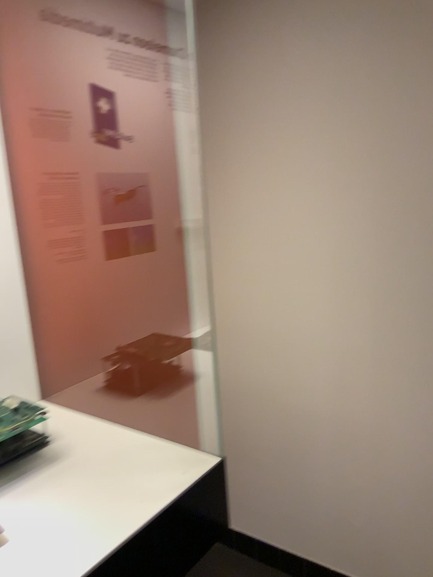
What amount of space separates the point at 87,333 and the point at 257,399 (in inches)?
26.2

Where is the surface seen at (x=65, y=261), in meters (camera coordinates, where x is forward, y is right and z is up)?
(1.32, -0.42, 0.06)

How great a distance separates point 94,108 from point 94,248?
1.30 feet

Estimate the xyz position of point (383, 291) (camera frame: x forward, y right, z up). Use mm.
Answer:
(1378, 484, -25)

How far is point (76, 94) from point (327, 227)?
0.81 m

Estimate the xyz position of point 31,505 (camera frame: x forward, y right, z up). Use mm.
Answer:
(794, -306, -370)

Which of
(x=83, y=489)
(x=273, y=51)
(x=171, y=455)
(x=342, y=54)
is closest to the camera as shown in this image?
(x=83, y=489)

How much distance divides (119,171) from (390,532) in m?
1.42

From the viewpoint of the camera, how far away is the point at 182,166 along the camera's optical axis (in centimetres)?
125

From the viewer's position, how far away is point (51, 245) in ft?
4.18

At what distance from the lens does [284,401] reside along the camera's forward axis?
5.43 feet

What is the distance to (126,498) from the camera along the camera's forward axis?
0.79 meters

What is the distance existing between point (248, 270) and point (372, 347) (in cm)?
47

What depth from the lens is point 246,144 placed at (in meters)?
1.55

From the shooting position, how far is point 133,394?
1312 mm

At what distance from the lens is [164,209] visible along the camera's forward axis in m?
1.64

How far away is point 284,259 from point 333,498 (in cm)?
82

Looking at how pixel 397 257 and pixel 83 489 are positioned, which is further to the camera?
pixel 397 257

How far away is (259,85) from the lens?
1480 millimetres

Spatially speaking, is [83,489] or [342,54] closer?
[83,489]

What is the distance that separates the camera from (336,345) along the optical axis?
1.50 metres

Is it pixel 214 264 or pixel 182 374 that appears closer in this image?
pixel 182 374

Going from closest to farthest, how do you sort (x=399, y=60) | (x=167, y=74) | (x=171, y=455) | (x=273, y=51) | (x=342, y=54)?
(x=171, y=455)
(x=399, y=60)
(x=342, y=54)
(x=273, y=51)
(x=167, y=74)
